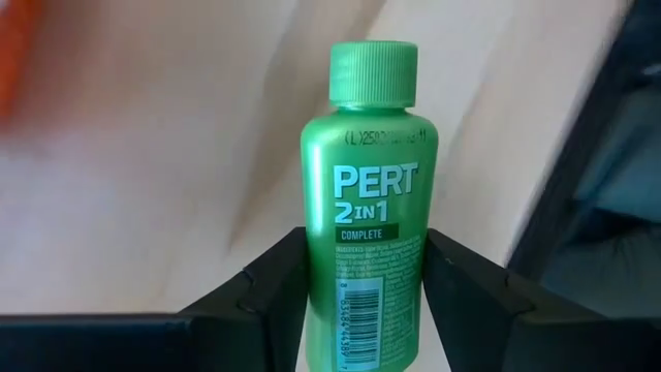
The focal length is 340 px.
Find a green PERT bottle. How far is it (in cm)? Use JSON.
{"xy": [370, 144], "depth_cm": 8.0}
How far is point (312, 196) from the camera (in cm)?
8.8
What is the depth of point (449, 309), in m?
0.080
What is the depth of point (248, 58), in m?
0.125
